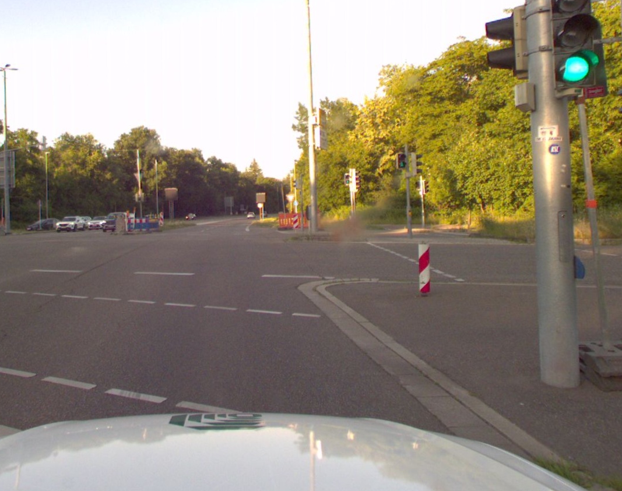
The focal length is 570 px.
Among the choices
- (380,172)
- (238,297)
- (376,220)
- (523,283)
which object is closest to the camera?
(238,297)

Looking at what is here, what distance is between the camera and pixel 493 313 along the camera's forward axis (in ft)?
26.4

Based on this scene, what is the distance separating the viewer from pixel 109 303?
8.59 m

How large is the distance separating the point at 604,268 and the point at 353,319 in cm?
707

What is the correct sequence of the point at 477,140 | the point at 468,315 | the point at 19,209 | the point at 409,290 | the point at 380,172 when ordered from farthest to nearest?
the point at 19,209 → the point at 380,172 → the point at 477,140 → the point at 409,290 → the point at 468,315

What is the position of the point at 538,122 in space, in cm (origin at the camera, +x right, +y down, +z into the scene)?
(182, -102, 502)

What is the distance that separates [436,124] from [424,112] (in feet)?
5.53

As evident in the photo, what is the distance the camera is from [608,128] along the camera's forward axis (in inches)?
1838

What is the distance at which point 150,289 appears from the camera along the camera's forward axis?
9.99 metres

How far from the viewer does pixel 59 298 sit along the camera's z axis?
9.02 metres

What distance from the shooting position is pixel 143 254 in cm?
1714

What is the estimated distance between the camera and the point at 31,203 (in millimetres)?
71447

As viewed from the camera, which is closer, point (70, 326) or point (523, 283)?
point (70, 326)

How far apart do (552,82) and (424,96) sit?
4997 cm

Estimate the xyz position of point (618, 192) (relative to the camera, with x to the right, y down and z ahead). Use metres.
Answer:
(18.12, -3.35, 38.30)

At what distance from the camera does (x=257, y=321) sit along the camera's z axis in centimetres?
740

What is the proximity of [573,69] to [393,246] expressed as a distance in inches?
546

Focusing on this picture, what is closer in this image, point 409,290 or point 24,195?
point 409,290

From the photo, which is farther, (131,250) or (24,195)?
(24,195)

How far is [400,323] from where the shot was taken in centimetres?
741

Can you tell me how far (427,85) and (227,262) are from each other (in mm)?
44315

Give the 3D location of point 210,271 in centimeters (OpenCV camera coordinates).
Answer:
(-236, 57, 1282)

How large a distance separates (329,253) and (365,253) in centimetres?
100
